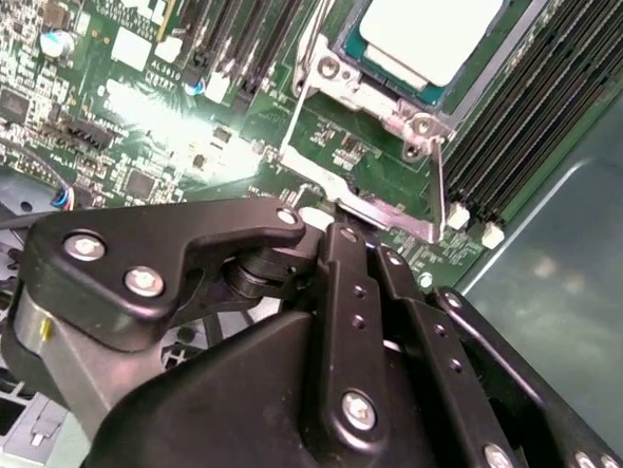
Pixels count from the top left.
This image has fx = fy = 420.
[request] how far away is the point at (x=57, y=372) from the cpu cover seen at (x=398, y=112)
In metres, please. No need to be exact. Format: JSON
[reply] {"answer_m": 0.15}
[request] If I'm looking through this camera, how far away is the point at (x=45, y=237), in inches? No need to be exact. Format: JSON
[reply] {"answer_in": 3}
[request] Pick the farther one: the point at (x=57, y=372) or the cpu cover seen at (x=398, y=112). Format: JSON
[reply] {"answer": "cpu cover seen at (x=398, y=112)"}
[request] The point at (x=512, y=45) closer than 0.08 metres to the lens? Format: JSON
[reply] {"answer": false}
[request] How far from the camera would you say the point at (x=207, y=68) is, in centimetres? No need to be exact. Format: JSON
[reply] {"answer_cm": 16}
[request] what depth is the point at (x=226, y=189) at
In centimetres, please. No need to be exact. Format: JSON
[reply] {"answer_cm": 19}
